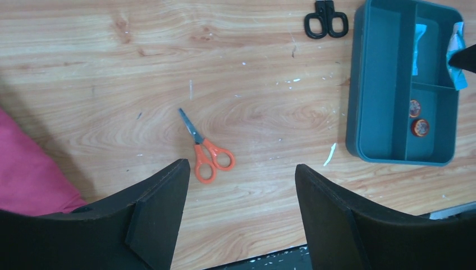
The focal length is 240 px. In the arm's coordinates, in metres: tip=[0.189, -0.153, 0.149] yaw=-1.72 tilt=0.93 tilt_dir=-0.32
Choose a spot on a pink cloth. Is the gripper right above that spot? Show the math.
Pink cloth: at (39, 193)
Going straight down, the gripper lands at: (216, 157)
Error right in the picture ≈ -0.158 m
Error up in the picture ≈ -0.031 m
Picture right, in the arm's axes = (cos(yaw), sin(yaw)) = (cos(-1.72), sin(-1.72)) = (-0.149, -0.989)
Picture up, in the arm's axes = (-sin(yaw), cos(yaw)) = (0.989, -0.149)
Move = error right × picture right + error up × picture up = -0.158 × (-0.149, -0.989) + (-0.031) × (0.989, -0.149) = (-0.007, 0.161) m
Goal = tip + move = (0.189, -0.153) + (-0.007, 0.161) = (0.182, 0.008) m
Length of the move = √((-0.007)² + 0.161²) = 0.161 m
Lined up (within 0.02 m)? 0.161 ≥ 0.02, so no
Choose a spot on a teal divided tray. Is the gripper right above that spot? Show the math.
Teal divided tray: at (380, 140)
Going straight down, the gripper lands at: (216, 157)
Error right in the picture ≈ 0.228 m
Error up in the picture ≈ 0.024 m
Picture right, in the arm's axes = (cos(yaw), sin(yaw)) = (cos(-1.72), sin(-1.72)) = (-0.149, -0.989)
Picture up, in the arm's axes = (-sin(yaw), cos(yaw)) = (0.989, -0.149)
Move = error right × picture right + error up × picture up = 0.228 × (-0.149, -0.989) + 0.024 × (0.989, -0.149) = (-0.010, -0.229) m
Goal = tip + move = (0.189, -0.153) + (-0.010, -0.229) = (0.179, -0.382) m
Length of the move = √((-0.010)² + (-0.229)²) = 0.229 m
Lined up (within 0.02 m)? 0.229 ≥ 0.02, so no
